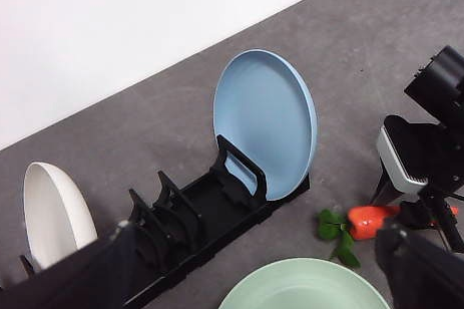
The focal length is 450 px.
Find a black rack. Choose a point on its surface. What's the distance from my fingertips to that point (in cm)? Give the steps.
Where the fingertips would meet: at (256, 235), depth ≈ 13.3 cm
Black rack: at (194, 220), depth ≈ 61.0 cm
Forward = object depth - fingertip depth = 61.0 - 13.3 = 47.7 cm
Right of the fingertips ≈ -8.3 cm
Down from the fingertips ≈ 7.6 cm
Total distance = √(forward² + right² + down²) = √(47.7² + (-8.3)² + 7.6²) = 49.0 cm
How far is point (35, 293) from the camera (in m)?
0.089
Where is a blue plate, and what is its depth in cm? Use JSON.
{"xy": [264, 106], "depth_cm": 61.4}
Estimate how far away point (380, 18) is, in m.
0.954
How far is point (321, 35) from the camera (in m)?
0.938
